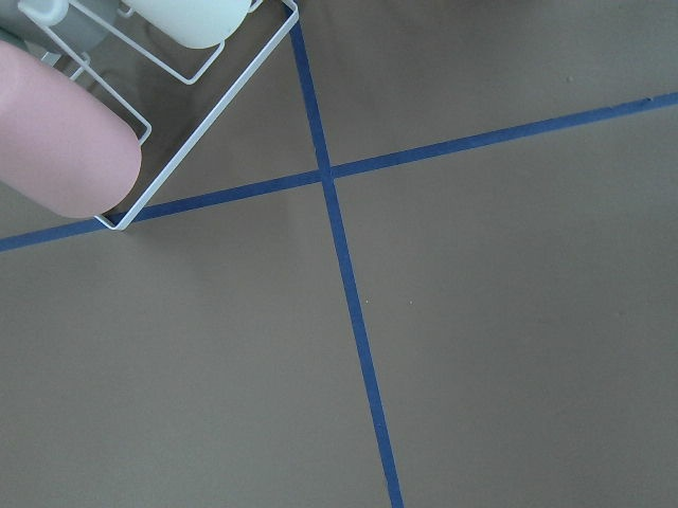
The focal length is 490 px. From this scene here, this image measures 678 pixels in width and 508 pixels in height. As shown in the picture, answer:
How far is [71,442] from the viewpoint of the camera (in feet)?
1.329

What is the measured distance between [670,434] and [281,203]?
1.200ft

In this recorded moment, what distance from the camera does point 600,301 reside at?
0.396 metres

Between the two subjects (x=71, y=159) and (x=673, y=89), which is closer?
(x=71, y=159)

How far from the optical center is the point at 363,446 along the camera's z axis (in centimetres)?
40.0

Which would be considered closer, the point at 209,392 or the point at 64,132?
the point at 64,132

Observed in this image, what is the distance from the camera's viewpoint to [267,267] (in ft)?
1.319

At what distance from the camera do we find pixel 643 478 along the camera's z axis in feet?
1.298

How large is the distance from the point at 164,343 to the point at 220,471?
11.4cm

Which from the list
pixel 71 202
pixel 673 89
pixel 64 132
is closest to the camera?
pixel 64 132

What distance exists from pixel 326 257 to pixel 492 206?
14.0 centimetres

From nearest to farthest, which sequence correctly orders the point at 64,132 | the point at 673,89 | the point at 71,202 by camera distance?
the point at 64,132 < the point at 71,202 < the point at 673,89

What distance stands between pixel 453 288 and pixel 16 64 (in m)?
0.325

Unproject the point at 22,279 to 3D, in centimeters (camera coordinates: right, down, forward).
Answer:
(-26.1, 1.9, 40.6)

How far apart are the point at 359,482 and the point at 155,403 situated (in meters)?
0.179

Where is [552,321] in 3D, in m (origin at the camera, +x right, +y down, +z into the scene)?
(0.172, 0.052, 0.397)

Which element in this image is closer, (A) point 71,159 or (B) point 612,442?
(A) point 71,159

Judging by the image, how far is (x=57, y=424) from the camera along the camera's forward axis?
405mm

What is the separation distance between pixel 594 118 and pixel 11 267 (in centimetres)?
49.2

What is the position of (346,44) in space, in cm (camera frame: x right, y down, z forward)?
(0.6, -17.2, 40.0)

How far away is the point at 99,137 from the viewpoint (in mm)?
306

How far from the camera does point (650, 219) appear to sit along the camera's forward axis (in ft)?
1.296

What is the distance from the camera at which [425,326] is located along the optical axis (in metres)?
0.400
